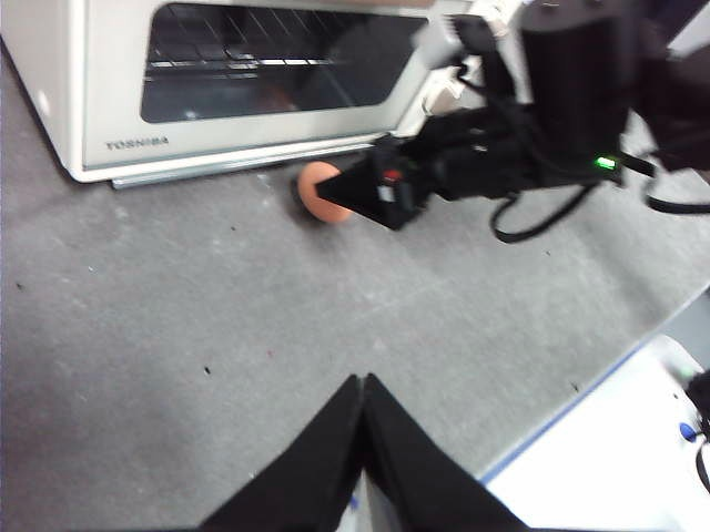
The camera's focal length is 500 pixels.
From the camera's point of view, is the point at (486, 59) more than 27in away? No.
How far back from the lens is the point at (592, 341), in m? 0.503m.
